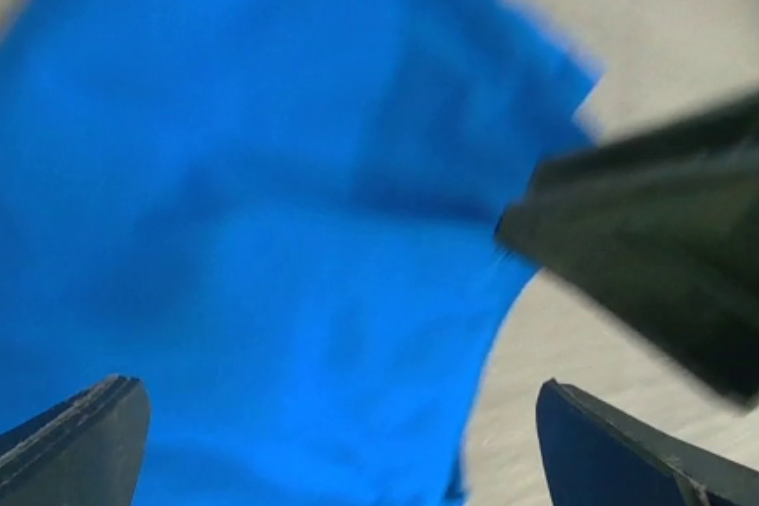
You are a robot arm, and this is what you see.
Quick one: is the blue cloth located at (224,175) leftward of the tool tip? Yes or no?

yes

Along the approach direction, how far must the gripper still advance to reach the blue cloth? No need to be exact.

87 millimetres

